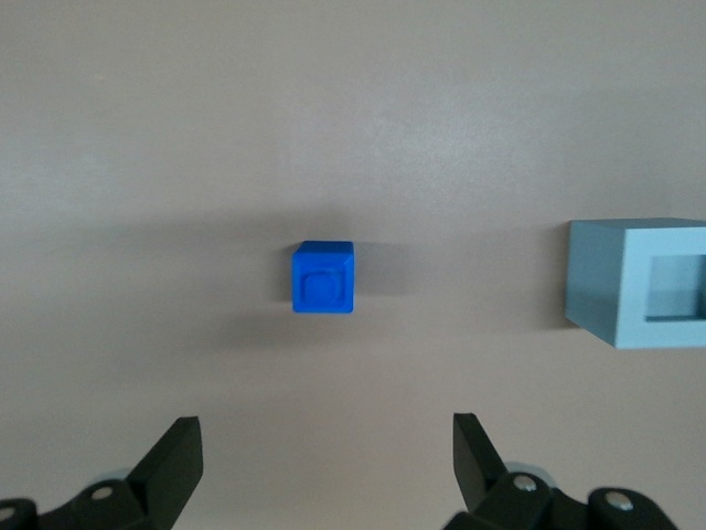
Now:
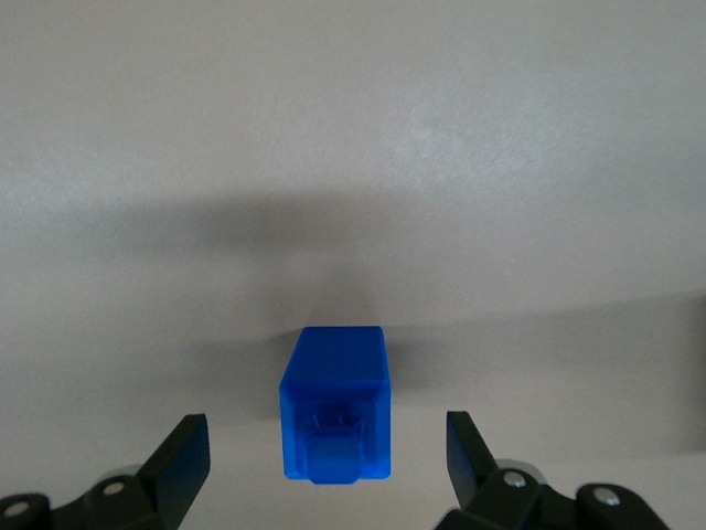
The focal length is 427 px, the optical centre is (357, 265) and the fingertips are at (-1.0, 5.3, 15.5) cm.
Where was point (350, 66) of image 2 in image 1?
[337, 78]
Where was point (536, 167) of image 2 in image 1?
[449, 144]
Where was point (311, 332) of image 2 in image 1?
[308, 242]
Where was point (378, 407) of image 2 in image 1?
[347, 265]
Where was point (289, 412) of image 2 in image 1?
[297, 269]
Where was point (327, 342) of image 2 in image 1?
[318, 244]
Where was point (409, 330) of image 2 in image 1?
[370, 244]
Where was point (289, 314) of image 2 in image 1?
[294, 231]
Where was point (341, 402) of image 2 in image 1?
[327, 264]
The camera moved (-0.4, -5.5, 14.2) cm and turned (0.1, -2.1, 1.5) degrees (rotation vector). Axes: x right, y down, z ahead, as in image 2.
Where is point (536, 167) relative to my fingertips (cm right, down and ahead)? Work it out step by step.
Same point in image 1: (449, 144)
Lens distortion: small
With the camera's turn undone = (449, 144) rotated by (-0.1, 2.1, -1.5) degrees = (462, 141)
Parallax in x = 462 - 536 = -74 px
Pixels from centre = 462 - 357 = 105 px
Depth = (focal length * move right - pixels from centre * move ahead) / parallax = (427 * (-0.4) - 105 * 14.2) / (-74) = (-170.8 - 1491) / (-74) = -1661.8 / (-74) = 22.5 cm
Right of the camera = (x - centre x) * depth / focal length = (536 - 357) * 22.5 / 427 = 9.4 cm
Down from the camera = (y - centre y) * depth / focal length = (167 - 265) * 22.5 / 427 = -5.2 cm
Offset = (right, down, depth) - fingertips = (9.4, -5.2, 22.5) - (-1.0, 5.3, 15.5) = (10.4, -10.5, 7.0) cm
Between the fingers? no
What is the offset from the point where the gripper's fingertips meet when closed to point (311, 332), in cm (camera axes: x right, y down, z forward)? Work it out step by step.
Same point in image 1: (308, 242)
Lens distortion: small
With the camera's turn undone = (308, 242) rotated by (-0.1, 2.1, -1.5) degrees = (323, 244)
Parallax in y = 244 - 332 = -88 px
Pixels from centre = 244 - 265 = -21 px
Depth = (focal length * move down - pixels from centre * move ahead) / parallax = (427 * (-5.5) - (-21) * 14.2) / (-88) = (-2348.5 - (-298.2)) / (-88) = -2050.3 / (-88) = 23.3 cm
Right of the camera = (x - centre x) * depth / focal length = (311 - 357) * 23.3 / 427 = -2.5 cm
Down from the camera = (y - centre y) * depth / focal length = (332 - 265) * 23.3 / 427 = 3.7 cm
Offset = (right, down, depth) - fingertips = (-2.5, 3.7, 23.3) - (-1.0, 5.3, 15.5) = (-1.5, -1.6, 7.8) cm
Between the fingers? no
